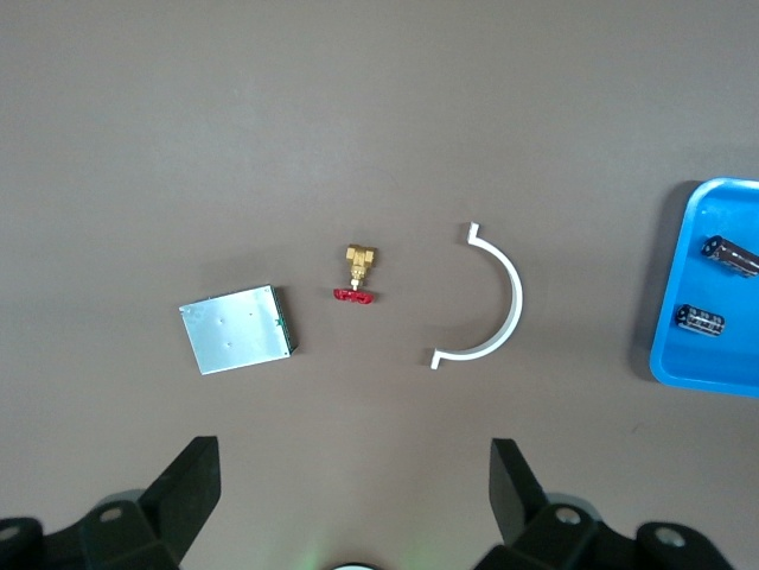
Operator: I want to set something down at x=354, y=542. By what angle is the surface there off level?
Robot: ~0 degrees
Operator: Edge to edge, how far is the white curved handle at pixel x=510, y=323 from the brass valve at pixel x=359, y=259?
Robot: ~112 millimetres
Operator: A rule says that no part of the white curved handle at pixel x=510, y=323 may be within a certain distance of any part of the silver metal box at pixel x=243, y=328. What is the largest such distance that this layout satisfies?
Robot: ~182 millimetres
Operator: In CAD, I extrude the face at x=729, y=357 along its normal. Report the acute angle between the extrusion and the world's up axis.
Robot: ~1 degree
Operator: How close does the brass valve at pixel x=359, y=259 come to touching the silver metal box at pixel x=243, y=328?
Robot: ~96 millimetres
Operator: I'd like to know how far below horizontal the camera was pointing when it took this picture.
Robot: ~79 degrees
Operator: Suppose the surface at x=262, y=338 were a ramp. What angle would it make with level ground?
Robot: ~1 degree
